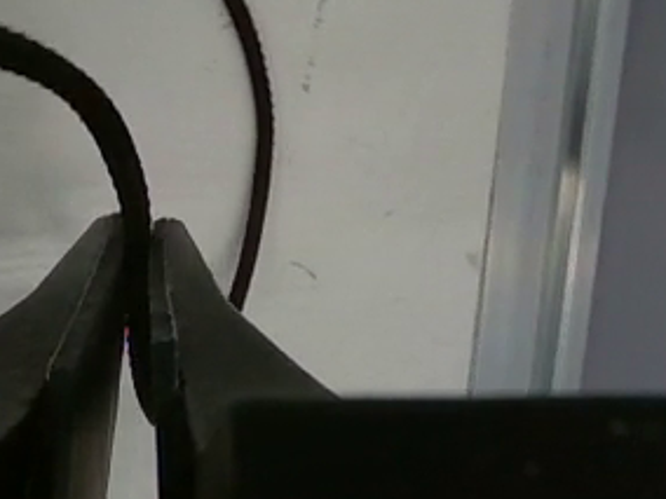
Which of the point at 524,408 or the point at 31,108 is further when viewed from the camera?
the point at 31,108

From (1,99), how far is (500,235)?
142 millimetres

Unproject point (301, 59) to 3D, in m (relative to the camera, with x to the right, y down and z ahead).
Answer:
(-0.008, -0.046, 0.223)

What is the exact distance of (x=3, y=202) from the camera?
0.670ft

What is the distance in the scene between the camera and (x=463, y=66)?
9.56 inches

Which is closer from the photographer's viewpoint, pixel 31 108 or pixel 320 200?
pixel 31 108

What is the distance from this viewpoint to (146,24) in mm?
205

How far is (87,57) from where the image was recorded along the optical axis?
0.662 ft

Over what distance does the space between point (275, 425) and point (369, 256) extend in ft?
0.699

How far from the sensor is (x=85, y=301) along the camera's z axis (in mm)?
103

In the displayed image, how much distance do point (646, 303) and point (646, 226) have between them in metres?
0.024

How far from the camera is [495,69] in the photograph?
248 millimetres

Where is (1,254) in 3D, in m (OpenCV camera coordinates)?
(-0.077, 0.002, 0.208)

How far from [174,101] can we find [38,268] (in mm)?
51

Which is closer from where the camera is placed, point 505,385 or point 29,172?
point 29,172

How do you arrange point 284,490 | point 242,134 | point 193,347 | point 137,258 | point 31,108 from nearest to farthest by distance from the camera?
point 284,490 → point 193,347 → point 137,258 → point 31,108 → point 242,134

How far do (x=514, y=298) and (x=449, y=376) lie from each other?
0.029 meters

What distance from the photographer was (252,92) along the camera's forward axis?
22.1cm

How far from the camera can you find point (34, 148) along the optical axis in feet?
0.667

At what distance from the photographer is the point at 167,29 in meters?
0.207

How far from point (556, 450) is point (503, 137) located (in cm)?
22.6

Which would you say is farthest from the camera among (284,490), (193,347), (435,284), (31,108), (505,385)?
(505,385)

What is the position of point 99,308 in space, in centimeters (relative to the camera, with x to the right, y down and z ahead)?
(-2.7, 0.7, 10.3)
